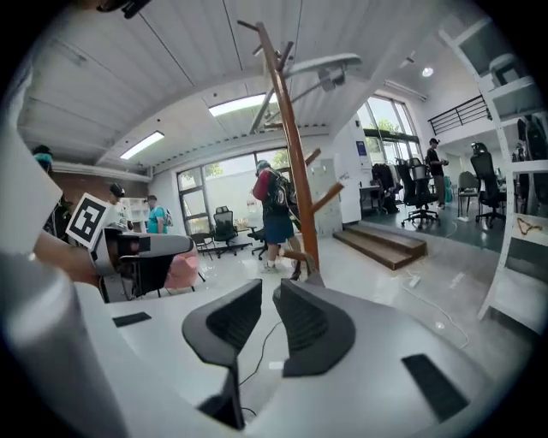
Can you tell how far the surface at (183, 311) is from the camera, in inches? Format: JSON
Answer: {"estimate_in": 43.2}
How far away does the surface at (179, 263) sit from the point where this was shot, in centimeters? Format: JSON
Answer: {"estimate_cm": 122.2}
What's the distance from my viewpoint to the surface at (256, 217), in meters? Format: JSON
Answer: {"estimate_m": 3.101}
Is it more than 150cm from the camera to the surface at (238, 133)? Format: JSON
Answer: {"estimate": true}
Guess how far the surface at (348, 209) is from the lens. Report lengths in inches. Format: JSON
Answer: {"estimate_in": 109.3}
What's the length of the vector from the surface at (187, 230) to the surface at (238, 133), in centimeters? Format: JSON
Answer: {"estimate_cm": 326.0}
